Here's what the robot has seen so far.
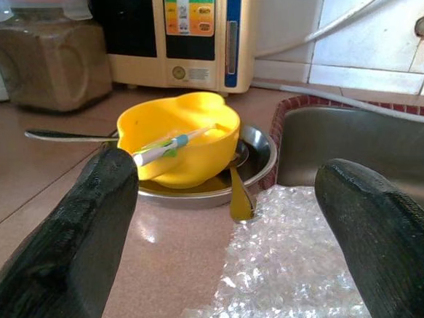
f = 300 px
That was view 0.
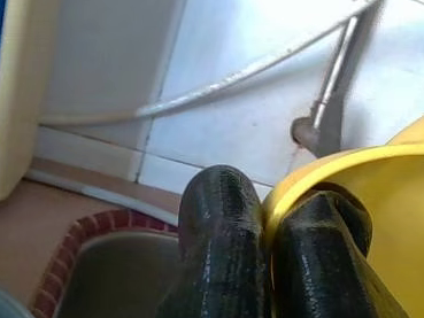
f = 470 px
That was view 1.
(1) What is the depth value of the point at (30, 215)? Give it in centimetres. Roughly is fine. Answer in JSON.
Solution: {"value_cm": 38}
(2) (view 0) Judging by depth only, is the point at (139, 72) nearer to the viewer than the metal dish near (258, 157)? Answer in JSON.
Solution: {"value": false}
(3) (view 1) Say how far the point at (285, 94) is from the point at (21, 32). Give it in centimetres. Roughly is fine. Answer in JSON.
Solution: {"value_cm": 28}
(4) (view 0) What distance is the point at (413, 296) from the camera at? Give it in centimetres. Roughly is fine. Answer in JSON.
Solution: {"value_cm": 6}
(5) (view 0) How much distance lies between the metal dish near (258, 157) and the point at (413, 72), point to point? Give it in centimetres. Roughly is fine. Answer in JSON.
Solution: {"value_cm": 40}
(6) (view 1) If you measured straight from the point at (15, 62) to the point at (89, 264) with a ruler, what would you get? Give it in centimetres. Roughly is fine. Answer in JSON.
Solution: {"value_cm": 17}
